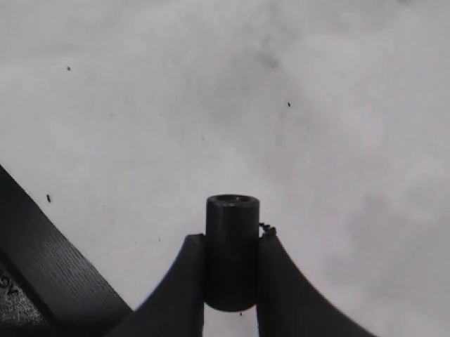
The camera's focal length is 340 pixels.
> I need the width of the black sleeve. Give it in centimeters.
1.5 cm.
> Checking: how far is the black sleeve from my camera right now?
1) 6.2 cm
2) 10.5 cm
2
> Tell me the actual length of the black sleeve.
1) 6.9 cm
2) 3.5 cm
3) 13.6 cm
2
